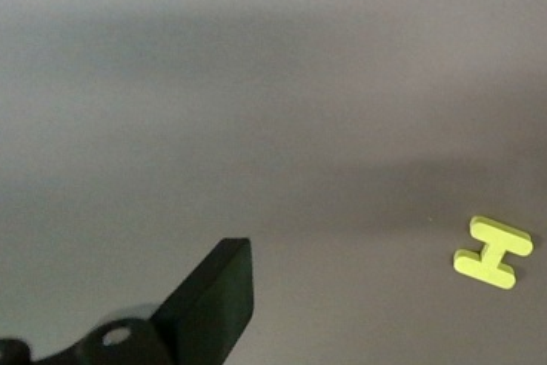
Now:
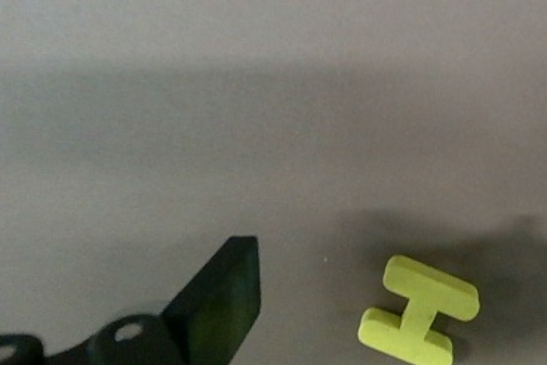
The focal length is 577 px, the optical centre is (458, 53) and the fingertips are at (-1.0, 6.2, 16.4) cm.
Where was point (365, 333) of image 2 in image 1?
[459, 265]
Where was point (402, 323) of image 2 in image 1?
[482, 258]
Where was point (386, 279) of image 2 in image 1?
[472, 231]
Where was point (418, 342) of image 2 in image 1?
[493, 269]
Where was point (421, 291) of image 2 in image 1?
[495, 238]
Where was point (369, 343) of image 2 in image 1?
[462, 271]
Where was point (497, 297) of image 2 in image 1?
[543, 239]
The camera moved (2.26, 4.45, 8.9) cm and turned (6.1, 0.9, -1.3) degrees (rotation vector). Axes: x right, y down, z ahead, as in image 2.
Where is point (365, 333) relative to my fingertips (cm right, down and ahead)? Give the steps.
Same point in image 1: (459, 265)
Lens distortion: small
Corrected for the turn = (459, 265) rotated by (-6.1, -0.9, 1.3) degrees = (444, 338)
Shift in x = 444 − 365 = 79 px
Pixels from centre = 444 − 458 = -14 px
Depth = (focal length × move right − pixels from centre × move ahead) ÷ shift = (577 × 2.26 − (-14) × 8.9) ÷ 79 = (1304.02 − (-124.6)) ÷ 79 = 1428.62 ÷ 79 = 18.1 cm
Right of the camera = (x − centre x) × depth ÷ focal length = (365 − 458) × 18.1 ÷ 577 = -2.9 cm
Down from the camera = (y − centre y) × depth ÷ focal length = (333 − 53) × 18.1 ÷ 577 = 8.8 cm
Offset = (right, down, depth) − fingertips = (-2.9, 8.8, 18.1) − (-1.0, 6.2, 16.4) = (-1.9, 2.6, 1.7) cm
Would closing now pinch that exact spot? no
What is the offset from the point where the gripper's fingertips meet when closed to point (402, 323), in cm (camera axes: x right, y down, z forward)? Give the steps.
Same point in image 1: (482, 258)
Lens distortion: small
Corrected for the turn = (482, 258) rotated by (-6.1, -0.9, 1.3) degrees = (468, 330)
Shift in x = 468 − 402 = 66 px
Pixels from centre = 468 − 458 = 10 px
Depth = (focal length × move right − pixels from centre × move ahead) ÷ shift = (577 × 2.26 − 10 × 8.9) ÷ 66 = (1304.02 − 89) ÷ 66 = 1215.02 ÷ 66 = 18.4 cm
Right of the camera = (x − centre x) × depth ÷ focal length = (402 − 458) × 18.4 ÷ 577 = -1.8 cm
Down from the camera = (y − centre y) × depth ÷ focal length = (323 − 53) × 18.4 ÷ 577 = 8.6 cm
Offset = (right, down, depth) − fingertips = (-1.8, 8.6, 18.4) − (-1.0, 6.2, 16.4) = (-0.8, 2.4, 2.0) cm
Would closing now pinch that exact spot? no
